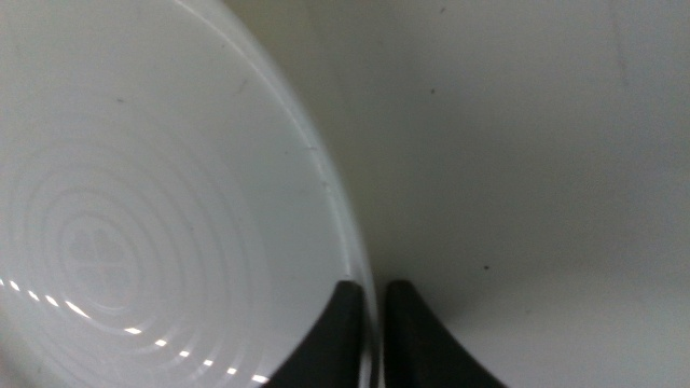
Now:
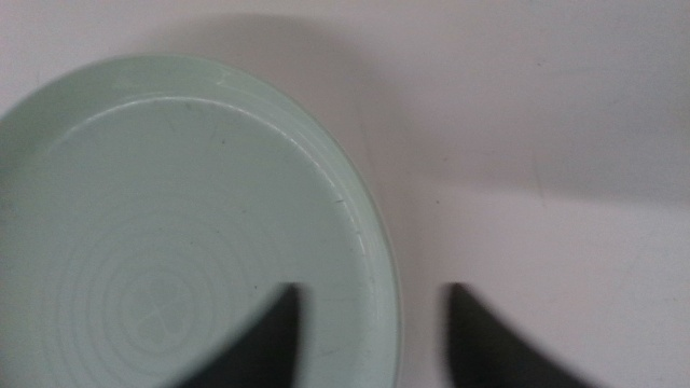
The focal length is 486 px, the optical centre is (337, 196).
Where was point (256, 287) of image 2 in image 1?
[200, 220]
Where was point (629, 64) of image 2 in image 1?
out of view
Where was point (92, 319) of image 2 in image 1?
[36, 264]
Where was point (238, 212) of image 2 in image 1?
[153, 121]
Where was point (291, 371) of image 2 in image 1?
on the gripper
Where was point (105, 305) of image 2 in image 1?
[43, 249]
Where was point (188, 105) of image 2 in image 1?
out of view
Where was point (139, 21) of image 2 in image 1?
out of view
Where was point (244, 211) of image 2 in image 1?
[159, 119]
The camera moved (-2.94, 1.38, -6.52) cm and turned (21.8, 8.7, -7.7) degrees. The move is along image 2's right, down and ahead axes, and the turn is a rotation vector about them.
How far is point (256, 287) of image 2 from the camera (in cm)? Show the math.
In image 1: (200, 220)
Lens distortion: small
Corrected for the turn = (200, 220) rotated by (-21.8, -8.7, 7.7) degrees = (82, 398)
Disparity in x = 82 - 256 = -174 px
Pixels from centre = 82 - 337 = -255 px
Depth = (focal length * move right - pixels from centre * move ahead) / disparity = (486 * (-2.94) - (-255) * (-6.52)) / (-174) = (-1428.84 - 1662.6) / (-174) = -3091.44 / (-174) = 17.8 cm
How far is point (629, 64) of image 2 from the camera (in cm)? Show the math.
In image 1: out of view, so can't triangulate
Depth by eye ~ 16.3 cm
